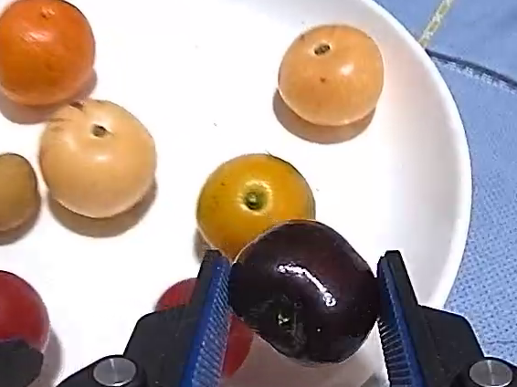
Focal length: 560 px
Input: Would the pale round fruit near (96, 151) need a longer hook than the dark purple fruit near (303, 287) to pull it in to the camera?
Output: yes
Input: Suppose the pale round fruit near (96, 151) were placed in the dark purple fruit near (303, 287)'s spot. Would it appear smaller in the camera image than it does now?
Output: no
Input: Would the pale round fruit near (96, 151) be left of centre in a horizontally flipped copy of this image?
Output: no
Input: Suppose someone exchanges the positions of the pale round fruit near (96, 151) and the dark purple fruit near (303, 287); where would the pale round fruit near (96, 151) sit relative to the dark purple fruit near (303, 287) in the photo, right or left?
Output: right
